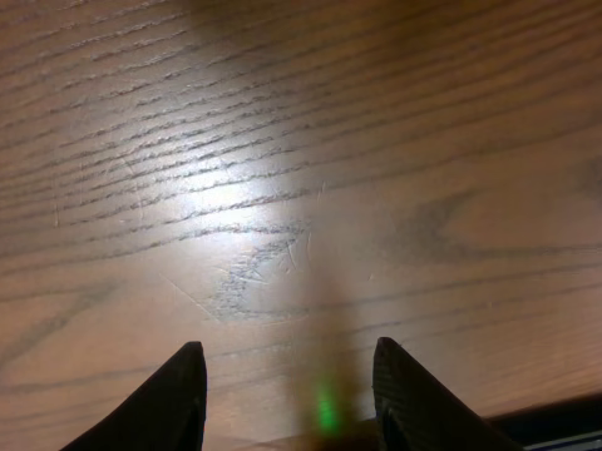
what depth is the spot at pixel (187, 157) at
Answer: 14.8 cm
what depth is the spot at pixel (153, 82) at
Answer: 13.1 cm
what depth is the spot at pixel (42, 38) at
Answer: 11.9 cm
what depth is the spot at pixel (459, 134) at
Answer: 15.6 cm
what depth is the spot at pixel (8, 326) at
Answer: 18.6 cm
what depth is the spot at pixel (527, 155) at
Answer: 16.5 cm
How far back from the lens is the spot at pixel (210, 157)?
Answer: 14.9 cm
